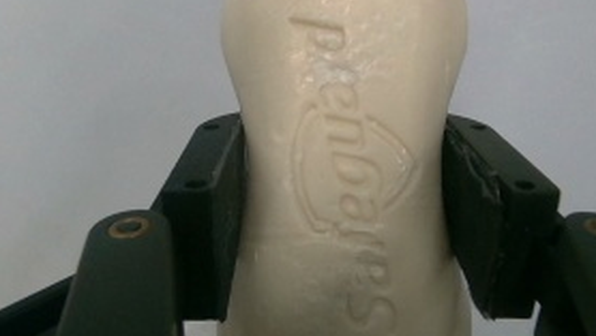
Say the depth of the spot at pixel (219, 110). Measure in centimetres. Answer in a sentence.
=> Seen from the camera, the spot at pixel (219, 110) lies at a depth of 17.4 centimetres.
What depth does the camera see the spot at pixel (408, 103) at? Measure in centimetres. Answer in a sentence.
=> The distance between the lens and the spot at pixel (408, 103) is 8.9 centimetres.
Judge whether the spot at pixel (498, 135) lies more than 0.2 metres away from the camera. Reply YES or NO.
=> NO.
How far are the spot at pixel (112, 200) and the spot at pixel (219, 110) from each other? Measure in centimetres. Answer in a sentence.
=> A string stretched from the spot at pixel (112, 200) to the spot at pixel (219, 110) would measure 5.1 centimetres.
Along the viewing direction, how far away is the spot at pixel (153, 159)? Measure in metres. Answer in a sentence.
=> In this image, the depth of the spot at pixel (153, 159) is roughly 0.172 metres.
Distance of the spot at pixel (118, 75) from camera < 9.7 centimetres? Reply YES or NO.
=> NO.
